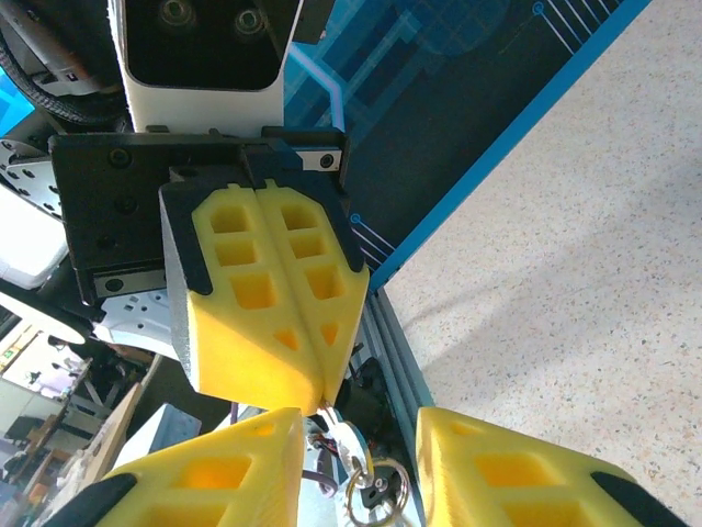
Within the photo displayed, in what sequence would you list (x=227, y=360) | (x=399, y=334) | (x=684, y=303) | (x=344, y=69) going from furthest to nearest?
(x=344, y=69) → (x=399, y=334) → (x=684, y=303) → (x=227, y=360)

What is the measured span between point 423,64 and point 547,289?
414mm

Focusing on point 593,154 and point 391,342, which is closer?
point 593,154

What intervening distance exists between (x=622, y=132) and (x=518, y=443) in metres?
0.536

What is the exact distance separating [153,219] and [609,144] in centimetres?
52.5

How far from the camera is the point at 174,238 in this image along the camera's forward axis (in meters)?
0.107

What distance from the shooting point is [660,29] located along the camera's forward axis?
21.26 inches

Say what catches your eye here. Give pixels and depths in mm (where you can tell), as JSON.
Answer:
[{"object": "ring", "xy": [375, 485]}, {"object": "key", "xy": [351, 445]}, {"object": "blue side rail", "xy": [460, 199], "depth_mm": 711}]

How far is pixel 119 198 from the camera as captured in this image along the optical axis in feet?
0.426

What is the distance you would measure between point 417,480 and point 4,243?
1.374 ft

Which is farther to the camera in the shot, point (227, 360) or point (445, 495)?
point (227, 360)

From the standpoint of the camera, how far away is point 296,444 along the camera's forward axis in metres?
0.084

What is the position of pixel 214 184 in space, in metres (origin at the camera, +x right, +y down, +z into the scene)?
(-0.040, -0.024, 0.123)

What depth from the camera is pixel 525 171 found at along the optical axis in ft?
1.945

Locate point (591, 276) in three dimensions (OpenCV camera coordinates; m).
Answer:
(0.231, 0.008, 0.412)

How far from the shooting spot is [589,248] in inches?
17.04

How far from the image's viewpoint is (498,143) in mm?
717

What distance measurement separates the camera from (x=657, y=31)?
54.1 centimetres
